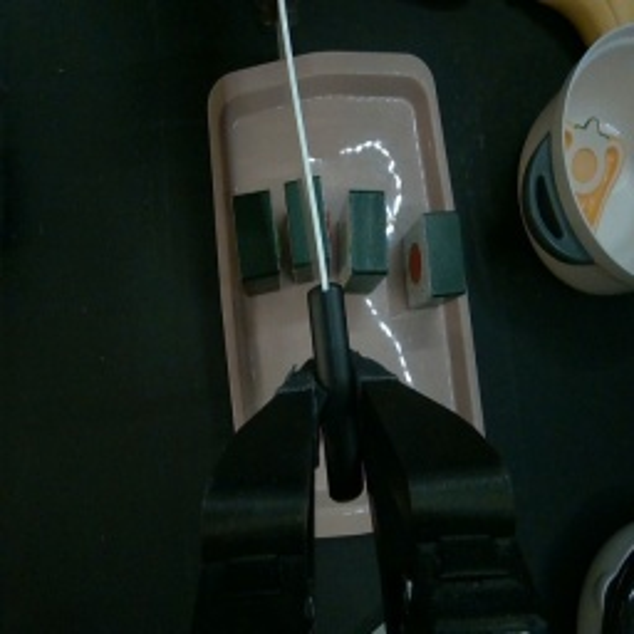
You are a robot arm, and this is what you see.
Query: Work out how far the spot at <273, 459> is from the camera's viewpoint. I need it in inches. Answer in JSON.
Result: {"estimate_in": 3.1}
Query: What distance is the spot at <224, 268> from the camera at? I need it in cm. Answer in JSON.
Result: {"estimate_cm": 24.5}
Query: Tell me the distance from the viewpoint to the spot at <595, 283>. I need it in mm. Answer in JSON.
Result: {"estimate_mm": 236}
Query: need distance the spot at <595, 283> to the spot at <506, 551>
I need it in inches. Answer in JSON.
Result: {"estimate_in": 8.7}
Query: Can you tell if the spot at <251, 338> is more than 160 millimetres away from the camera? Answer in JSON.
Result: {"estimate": true}
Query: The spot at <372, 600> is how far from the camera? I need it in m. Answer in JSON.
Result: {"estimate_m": 0.232}
